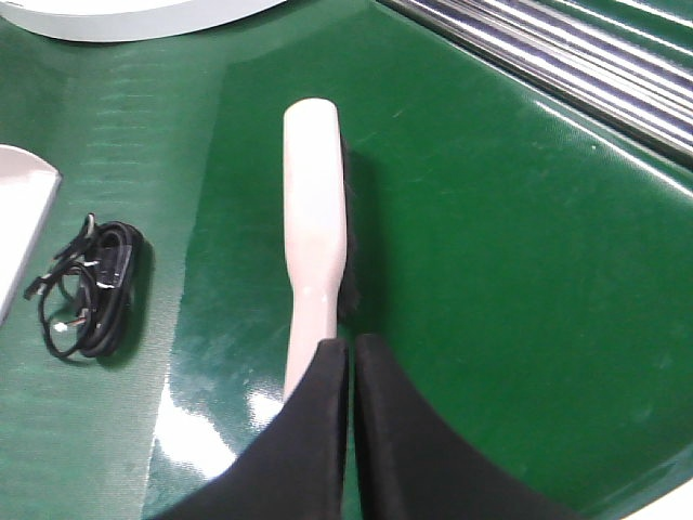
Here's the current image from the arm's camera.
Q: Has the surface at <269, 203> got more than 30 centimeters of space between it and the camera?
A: yes
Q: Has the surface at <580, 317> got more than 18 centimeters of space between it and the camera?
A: yes
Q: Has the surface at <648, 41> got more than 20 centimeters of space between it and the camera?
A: yes
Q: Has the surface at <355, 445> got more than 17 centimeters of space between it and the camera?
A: no
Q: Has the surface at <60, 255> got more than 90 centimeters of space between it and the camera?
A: no
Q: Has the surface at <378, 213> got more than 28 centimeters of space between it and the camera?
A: yes
